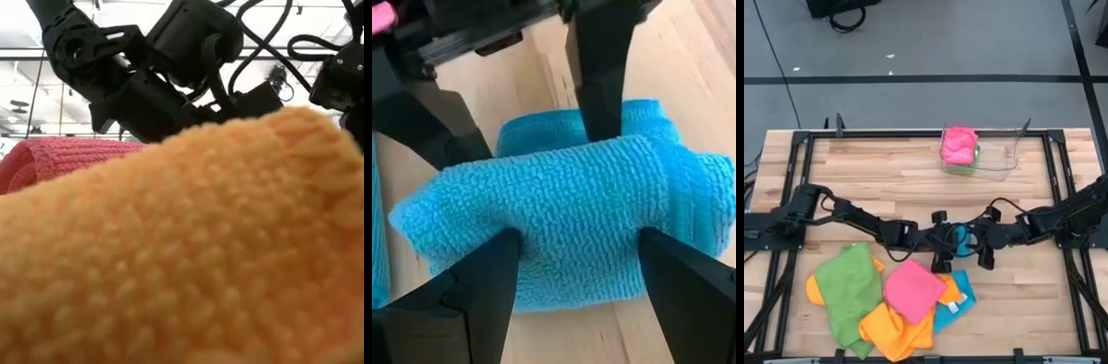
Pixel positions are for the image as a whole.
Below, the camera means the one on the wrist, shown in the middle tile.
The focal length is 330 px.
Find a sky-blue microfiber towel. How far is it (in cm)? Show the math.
Location: (566, 218)
Endpoints: (403, 234), (735, 183)
Size in pixels = sqrt((735 - 403)^2 + (234 - 183)^2) = 336 px
Physical size: about 11.0 cm
Depth = focal length * physical size / size in pixels = 330 * 11.0 / 336 = 10.8 cm
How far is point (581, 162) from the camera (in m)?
0.11
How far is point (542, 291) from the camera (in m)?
0.12
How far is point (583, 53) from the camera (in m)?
0.12
